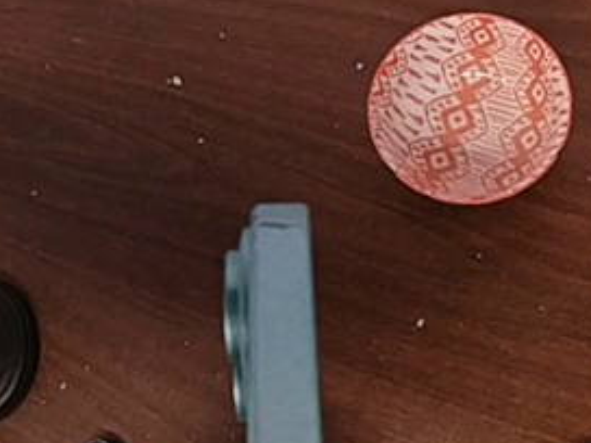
Camera-to-surface at (396, 72) range? Roughly is fine.
Answer:
About 44 cm
Measure the surface at (311, 64) to the surface at (29, 31), straight line. Roughly is fine.
Answer:
About 27 cm
What is the Euclidean distance between the surface at (396, 72) and the surface at (135, 90)? Roughly is fine.
Answer:
About 21 cm
how far the surface at (92, 222) from the surface at (142, 148)
Roughly is fine.
Answer:
About 7 cm
